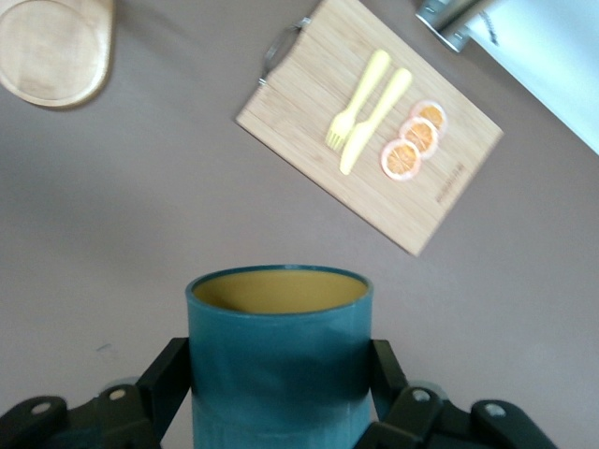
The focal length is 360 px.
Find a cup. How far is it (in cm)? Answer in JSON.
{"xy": [279, 332], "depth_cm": 11.6}
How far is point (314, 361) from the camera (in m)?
0.120
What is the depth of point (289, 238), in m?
0.527
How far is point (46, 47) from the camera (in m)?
0.446
